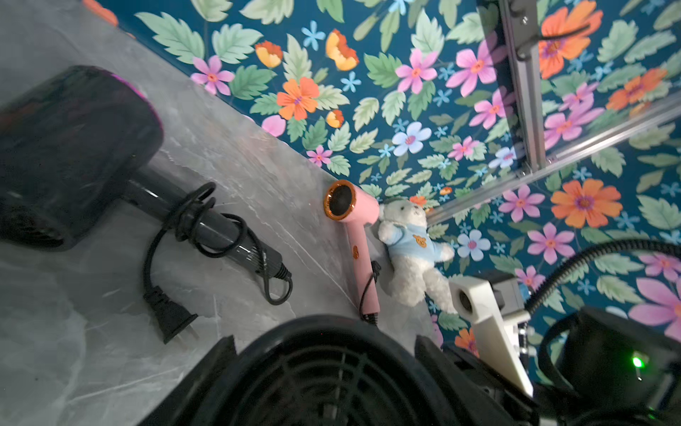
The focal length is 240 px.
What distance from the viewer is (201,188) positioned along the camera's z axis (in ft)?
0.76

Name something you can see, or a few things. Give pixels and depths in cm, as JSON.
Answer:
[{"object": "pink dryer", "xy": [348, 206], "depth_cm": 45.7}]

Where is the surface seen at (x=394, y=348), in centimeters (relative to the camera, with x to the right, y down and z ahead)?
(2.0, 3.8, 7.3)

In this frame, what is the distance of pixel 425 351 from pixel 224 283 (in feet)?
0.76

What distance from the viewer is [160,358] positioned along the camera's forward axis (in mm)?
192

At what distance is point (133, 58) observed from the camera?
11.30 inches

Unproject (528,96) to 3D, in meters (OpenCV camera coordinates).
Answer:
(0.368, -0.204, 0.438)

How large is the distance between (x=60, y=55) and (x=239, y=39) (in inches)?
7.50

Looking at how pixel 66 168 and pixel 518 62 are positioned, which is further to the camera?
pixel 518 62

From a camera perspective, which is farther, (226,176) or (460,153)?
(460,153)

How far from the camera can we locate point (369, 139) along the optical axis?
513 mm

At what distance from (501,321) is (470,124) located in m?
0.46

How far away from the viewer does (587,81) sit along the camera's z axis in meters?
0.46

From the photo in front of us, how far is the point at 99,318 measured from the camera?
6.88 inches

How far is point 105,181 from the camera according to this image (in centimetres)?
16.6

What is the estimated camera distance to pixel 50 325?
156mm

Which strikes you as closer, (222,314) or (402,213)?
(222,314)

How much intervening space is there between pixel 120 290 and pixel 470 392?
0.24 meters
